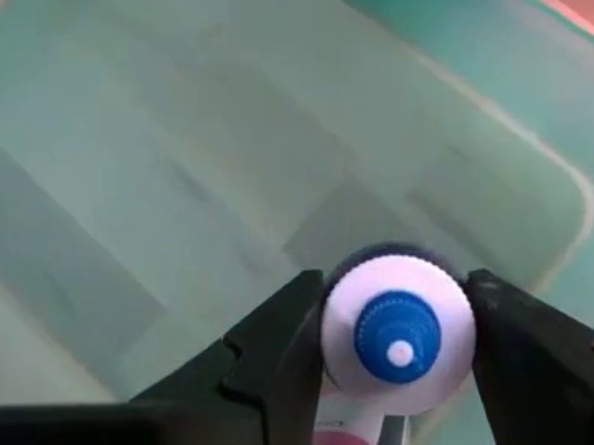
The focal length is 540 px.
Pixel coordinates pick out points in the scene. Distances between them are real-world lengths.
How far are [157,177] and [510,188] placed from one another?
13.1 cm

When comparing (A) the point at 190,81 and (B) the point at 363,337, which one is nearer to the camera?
(B) the point at 363,337

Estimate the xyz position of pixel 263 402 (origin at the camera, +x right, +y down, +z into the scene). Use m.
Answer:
(-0.004, 0.020, 0.062)

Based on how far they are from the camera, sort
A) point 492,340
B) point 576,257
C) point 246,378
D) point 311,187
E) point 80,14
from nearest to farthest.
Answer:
1. point 246,378
2. point 492,340
3. point 576,257
4. point 311,187
5. point 80,14

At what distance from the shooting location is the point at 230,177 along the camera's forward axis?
0.21 m

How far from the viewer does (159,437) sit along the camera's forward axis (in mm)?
37

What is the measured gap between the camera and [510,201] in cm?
18.2

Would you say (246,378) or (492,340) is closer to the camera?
(246,378)

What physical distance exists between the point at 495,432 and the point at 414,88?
132mm

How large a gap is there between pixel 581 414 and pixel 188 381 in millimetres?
47

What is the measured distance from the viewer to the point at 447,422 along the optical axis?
177mm

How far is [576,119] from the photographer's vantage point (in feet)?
0.57

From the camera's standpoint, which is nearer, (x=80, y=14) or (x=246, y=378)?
(x=246, y=378)

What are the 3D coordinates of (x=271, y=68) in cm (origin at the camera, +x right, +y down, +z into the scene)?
(-0.9, -5.8, 20.3)

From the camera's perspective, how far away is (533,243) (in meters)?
0.18

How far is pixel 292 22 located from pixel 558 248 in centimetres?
12.7

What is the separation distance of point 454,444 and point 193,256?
11.2 centimetres

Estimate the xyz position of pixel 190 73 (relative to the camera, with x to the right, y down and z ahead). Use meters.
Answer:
(-0.040, -0.058, 0.209)

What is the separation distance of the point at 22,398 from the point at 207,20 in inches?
6.29

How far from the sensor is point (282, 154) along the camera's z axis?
0.659 feet

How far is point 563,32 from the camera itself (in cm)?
17.7

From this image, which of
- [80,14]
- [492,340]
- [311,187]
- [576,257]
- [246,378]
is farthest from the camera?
[80,14]

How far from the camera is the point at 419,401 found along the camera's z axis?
0.09 meters
